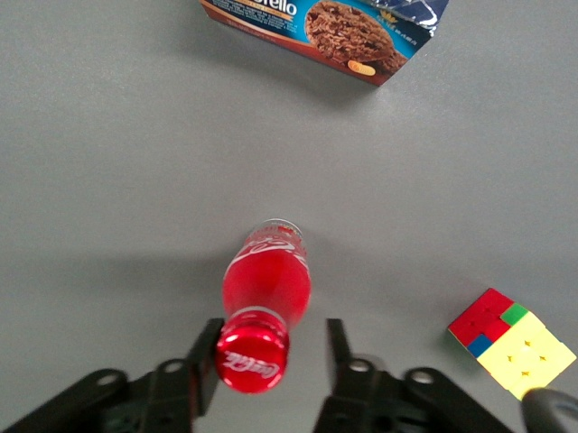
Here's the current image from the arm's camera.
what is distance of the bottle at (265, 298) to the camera 15 centimetres
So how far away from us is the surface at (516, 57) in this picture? 29 centimetres
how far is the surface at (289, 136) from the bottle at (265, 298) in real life 18 centimetres
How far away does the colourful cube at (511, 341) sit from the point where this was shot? 26 centimetres
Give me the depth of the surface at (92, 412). 9 centimetres
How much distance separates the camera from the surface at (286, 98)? 29 centimetres
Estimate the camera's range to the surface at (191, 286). 31 centimetres
